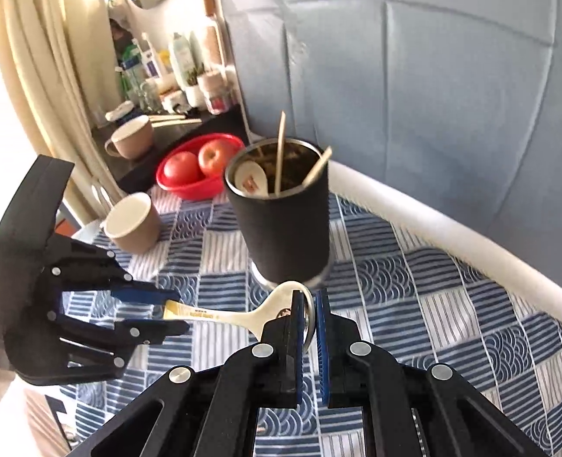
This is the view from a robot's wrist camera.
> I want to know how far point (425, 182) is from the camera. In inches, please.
14.4 inches.
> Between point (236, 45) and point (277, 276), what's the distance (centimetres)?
48.5 centimetres.
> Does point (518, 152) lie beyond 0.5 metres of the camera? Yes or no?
No.
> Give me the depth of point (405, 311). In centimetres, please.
29.6 centimetres.
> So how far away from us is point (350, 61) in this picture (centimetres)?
32.4 centimetres.
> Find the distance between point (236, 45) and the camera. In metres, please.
0.473 metres.
